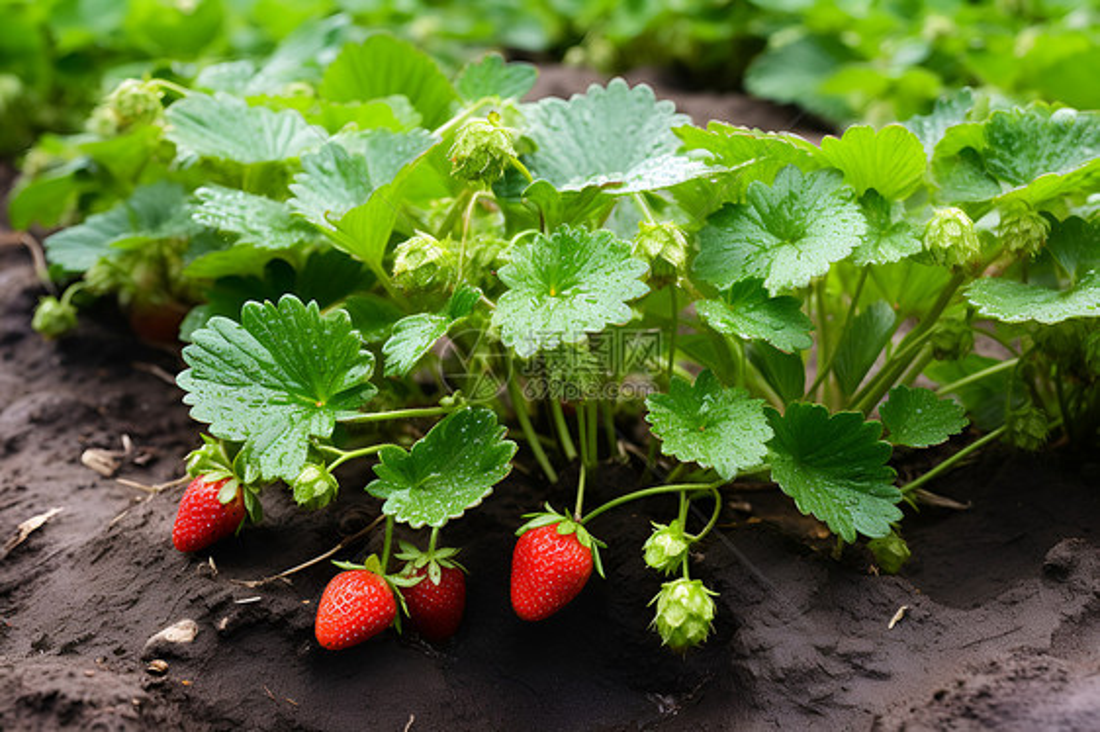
Prompt: The red strawberry at (550, 566): how long? Measure in metres.
Response: 0.037 m

Prompt: Width across the red strawberry at (550, 566), please. Measure in metres.
Response: 0.026 m

Prompt: In the real world, how wide is the green leaf at (276, 382)? Measure in metres.
Response: 0.064 m

